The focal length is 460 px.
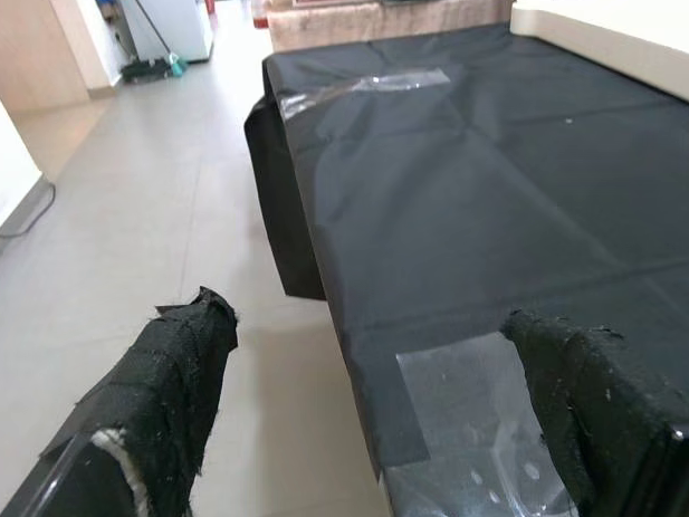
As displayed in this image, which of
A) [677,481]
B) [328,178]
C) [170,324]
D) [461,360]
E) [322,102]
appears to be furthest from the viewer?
[322,102]

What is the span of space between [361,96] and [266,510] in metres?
0.72

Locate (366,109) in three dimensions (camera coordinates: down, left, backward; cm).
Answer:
(-13.8, -2.1, -42.5)

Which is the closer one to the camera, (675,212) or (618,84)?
(675,212)

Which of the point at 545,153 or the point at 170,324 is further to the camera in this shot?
the point at 545,153

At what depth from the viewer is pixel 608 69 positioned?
1.605 feet

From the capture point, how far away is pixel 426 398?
184mm

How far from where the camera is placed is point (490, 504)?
0.15 m

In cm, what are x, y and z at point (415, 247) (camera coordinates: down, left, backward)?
(-0.6, -4.1, -26.3)

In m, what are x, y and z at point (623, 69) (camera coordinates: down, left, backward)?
(-0.195, -0.289, -0.469)

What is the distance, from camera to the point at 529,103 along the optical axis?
0.42 meters

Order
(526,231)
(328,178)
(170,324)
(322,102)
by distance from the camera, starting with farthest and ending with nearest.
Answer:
(322,102)
(328,178)
(526,231)
(170,324)

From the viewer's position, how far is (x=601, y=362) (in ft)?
0.24

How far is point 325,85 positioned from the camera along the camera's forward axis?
49.7 cm

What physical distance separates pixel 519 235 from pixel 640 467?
217mm

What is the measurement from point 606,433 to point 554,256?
0.646 feet

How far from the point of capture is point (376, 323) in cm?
22.0

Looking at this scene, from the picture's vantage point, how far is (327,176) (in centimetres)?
33.6

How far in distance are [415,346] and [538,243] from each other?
105 millimetres

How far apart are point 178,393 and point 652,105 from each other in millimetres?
467

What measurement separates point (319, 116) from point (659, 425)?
398 millimetres

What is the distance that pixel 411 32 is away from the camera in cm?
97.5
